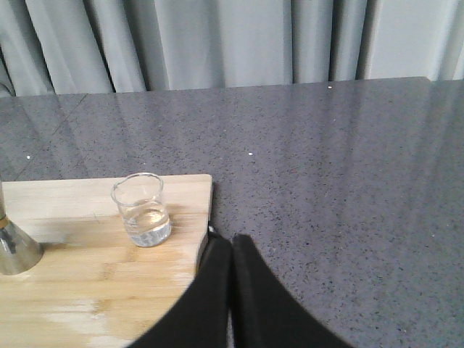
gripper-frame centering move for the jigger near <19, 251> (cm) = left 19.8 / down 12.1
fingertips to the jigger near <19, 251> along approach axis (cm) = 18.9
